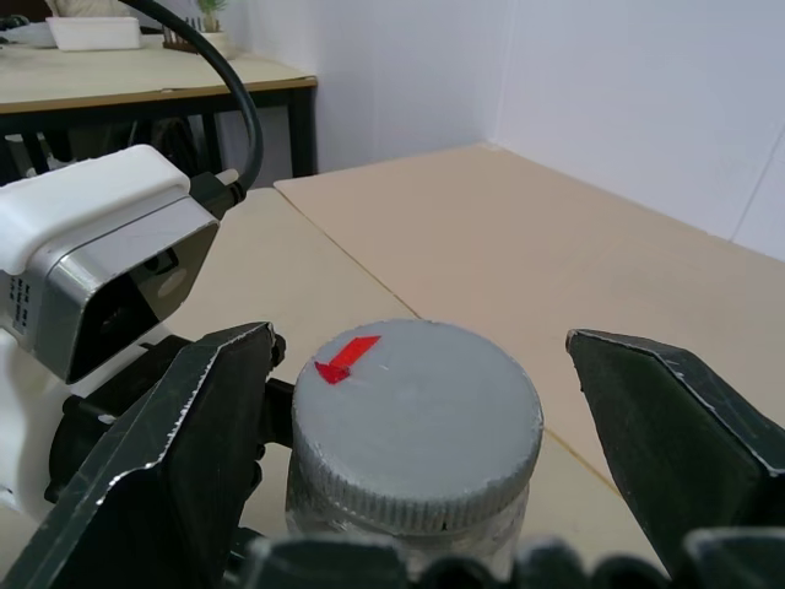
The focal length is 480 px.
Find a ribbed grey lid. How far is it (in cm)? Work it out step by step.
Location: (421, 444)
Endpoints: (294, 427), (542, 427)
Apparent size = 542 - 294 = 248 px
Actual size ≈ 4.4 cm
Distance from the camera = focal length · actual size / apparent size = 480 · 4.4 / 248 = 8.5 cm
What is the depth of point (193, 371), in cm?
7.1
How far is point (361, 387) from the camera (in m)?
0.09
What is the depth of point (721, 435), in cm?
6.2
